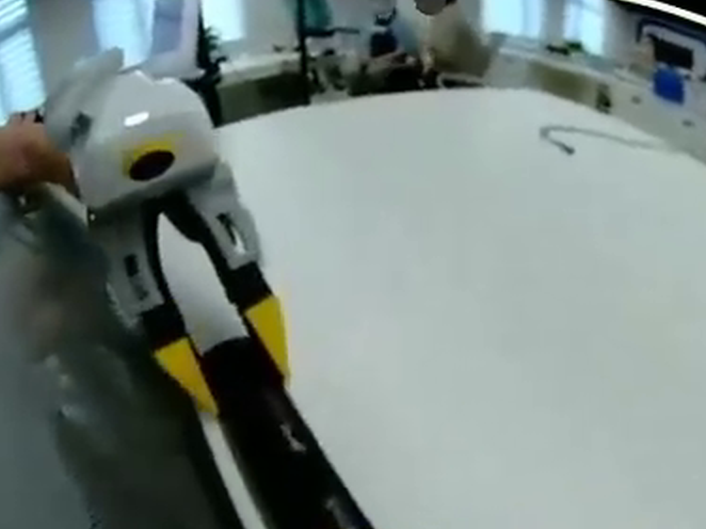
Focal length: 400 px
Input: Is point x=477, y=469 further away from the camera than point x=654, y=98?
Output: Nope
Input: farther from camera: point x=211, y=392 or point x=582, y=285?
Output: point x=582, y=285
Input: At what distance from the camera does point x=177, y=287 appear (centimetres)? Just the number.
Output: 31.0
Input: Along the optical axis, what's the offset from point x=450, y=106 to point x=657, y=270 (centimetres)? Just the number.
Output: -49.1
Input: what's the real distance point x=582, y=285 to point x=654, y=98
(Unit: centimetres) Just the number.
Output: 261.3
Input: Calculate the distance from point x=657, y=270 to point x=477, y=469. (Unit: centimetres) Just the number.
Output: 29.6
